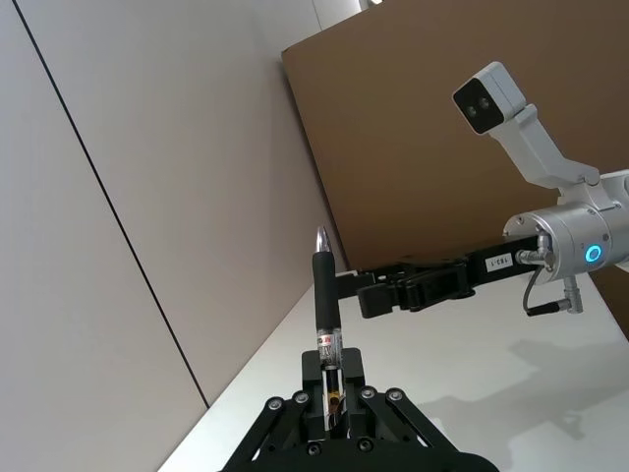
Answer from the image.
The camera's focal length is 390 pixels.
What's the distance from my viewpoint to pixel [34, 96]? Use mm.
Answer:
421
Pixel [110, 185] vs pixel [500, 137]: is the first one farther from the camera? (yes/no)
Answer:
Yes
Pixel [409, 225] or pixel [133, 153]: which one is nearer the camera?
Answer:
pixel [133, 153]
